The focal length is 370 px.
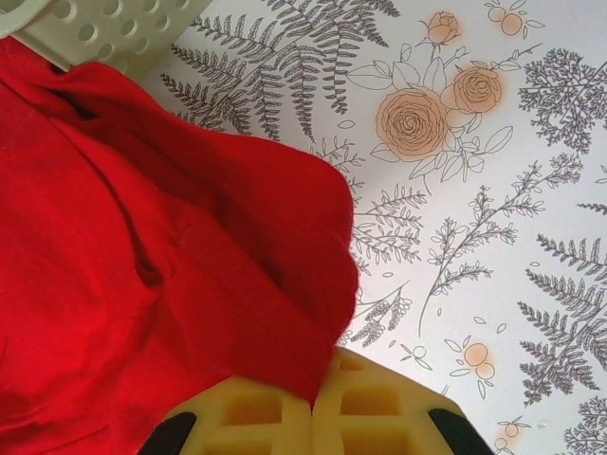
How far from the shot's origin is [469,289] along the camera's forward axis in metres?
0.197

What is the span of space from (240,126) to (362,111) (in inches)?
2.65

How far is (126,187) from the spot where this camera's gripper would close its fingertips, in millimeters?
106

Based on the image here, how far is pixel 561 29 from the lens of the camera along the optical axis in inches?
8.10

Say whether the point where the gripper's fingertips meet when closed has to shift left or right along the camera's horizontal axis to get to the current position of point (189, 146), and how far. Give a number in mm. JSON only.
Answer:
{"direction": "left", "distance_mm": 48}

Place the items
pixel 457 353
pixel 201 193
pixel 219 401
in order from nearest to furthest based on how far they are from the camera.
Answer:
pixel 219 401, pixel 201 193, pixel 457 353

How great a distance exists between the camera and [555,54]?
0.672 feet

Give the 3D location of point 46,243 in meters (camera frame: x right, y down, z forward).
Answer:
(-0.115, 0.007, 0.162)

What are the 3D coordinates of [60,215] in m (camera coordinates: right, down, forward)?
(-0.107, -0.005, 0.159)

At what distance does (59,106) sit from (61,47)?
0.027 m

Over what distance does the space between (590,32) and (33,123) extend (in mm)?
290

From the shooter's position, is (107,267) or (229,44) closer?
(107,267)

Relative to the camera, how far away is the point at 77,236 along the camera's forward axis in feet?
0.521

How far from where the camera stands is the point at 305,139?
0.201 metres

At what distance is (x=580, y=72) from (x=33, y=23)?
261 millimetres

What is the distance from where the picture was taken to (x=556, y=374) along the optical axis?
0.639ft

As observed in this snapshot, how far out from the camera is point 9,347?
0.166 meters

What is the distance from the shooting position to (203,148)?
5.84 inches

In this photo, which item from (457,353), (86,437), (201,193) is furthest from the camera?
(457,353)

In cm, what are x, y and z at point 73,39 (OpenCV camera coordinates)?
(-9.4, -7.6, 14.7)

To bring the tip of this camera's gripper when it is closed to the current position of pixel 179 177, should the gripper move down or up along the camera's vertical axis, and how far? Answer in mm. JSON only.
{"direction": "up", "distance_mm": 56}

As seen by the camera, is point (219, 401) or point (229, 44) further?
point (229, 44)

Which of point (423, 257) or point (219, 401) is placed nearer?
point (219, 401)

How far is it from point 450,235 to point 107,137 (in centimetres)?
17.3

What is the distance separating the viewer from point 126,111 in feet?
0.515

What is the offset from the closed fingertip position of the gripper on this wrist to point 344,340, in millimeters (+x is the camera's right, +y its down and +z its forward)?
(19, 24, 102)

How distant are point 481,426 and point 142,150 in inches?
8.47
